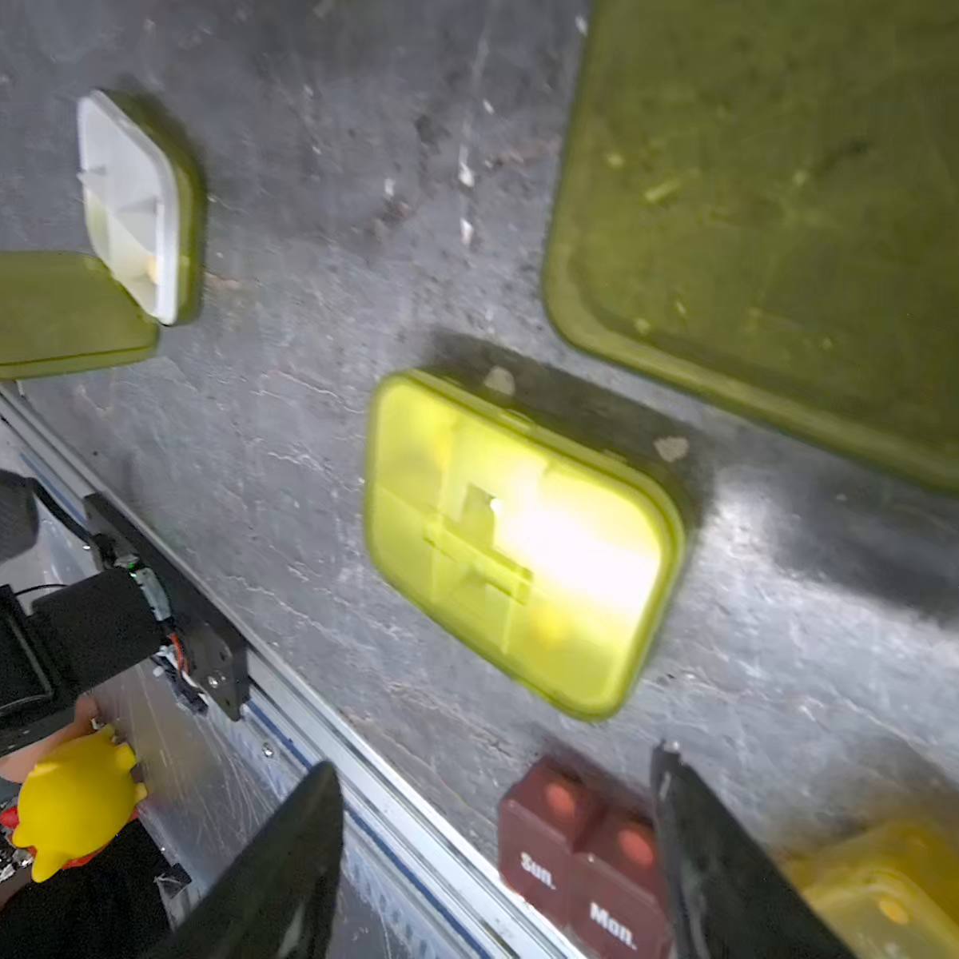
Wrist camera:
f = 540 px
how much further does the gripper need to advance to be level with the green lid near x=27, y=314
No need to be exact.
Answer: 16 centimetres
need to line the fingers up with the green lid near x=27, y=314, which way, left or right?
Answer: Left
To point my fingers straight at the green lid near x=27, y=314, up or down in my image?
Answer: Up
